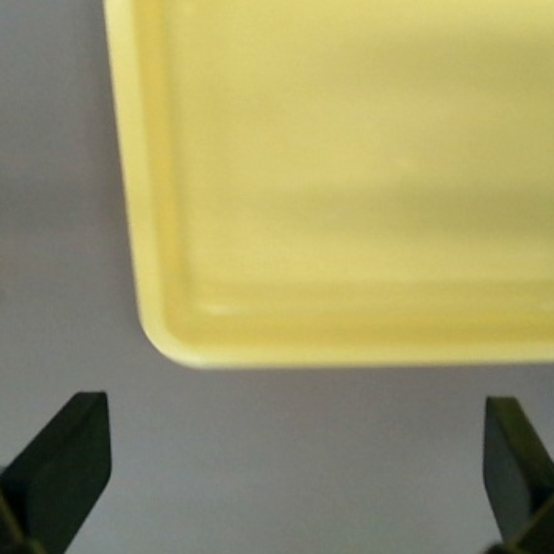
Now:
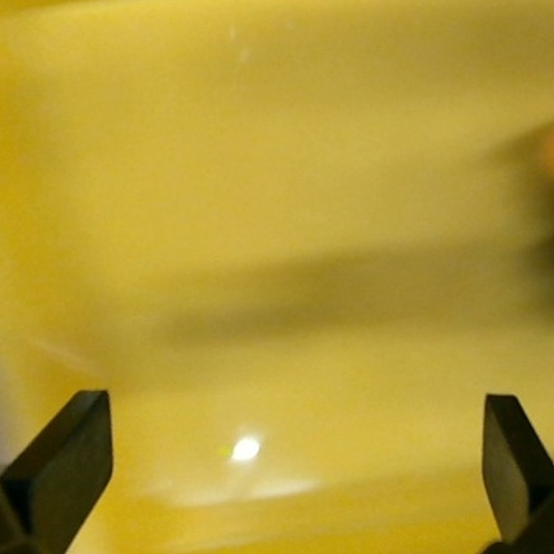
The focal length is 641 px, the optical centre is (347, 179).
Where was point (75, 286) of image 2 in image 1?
[160, 134]
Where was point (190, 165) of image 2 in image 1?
[234, 77]
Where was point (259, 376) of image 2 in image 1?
[252, 206]
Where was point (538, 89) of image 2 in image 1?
[427, 65]
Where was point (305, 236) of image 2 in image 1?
[291, 127]
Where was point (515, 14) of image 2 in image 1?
[418, 22]
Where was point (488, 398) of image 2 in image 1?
on the gripper
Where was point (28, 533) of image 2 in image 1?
on the gripper
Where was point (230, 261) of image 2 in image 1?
[247, 134]
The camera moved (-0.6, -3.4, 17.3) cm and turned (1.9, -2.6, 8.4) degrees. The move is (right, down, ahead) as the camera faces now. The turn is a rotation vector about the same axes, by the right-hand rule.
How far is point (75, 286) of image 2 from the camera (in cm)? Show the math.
Same point in image 1: (160, 134)
Lens distortion: small
Corrected for the turn = (160, 134) rotated by (-1.9, 2.6, -8.4) degrees = (188, 181)
Shift in x = 188 - 75 = 113 px
Pixels from centre = 188 - 347 = -159 px
Depth = (focal length * move right - pixels from centre * move ahead) / shift = (641 * (-0.6) - (-159) * 17.3) / 113 = (-384.6 - (-2750.7)) / 113 = 2366.1 / 113 = 20.9 cm
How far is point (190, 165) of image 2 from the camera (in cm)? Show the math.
Same point in image 1: (234, 77)
Lens distortion: small
Corrected for the turn = (234, 77) rotated by (-1.9, 2.6, -8.4) degrees = (252, 115)
Shift in x = 252 - 190 = 62 px
Pixels from centre = 252 - 347 = -95 px
Depth = (focal length * move right - pixels from centre * move ahead) / shift = (641 * (-0.6) - (-95) * 17.3) / 62 = (-384.6 - (-1643.5)) / 62 = 1258.9 / 62 = 20.3 cm
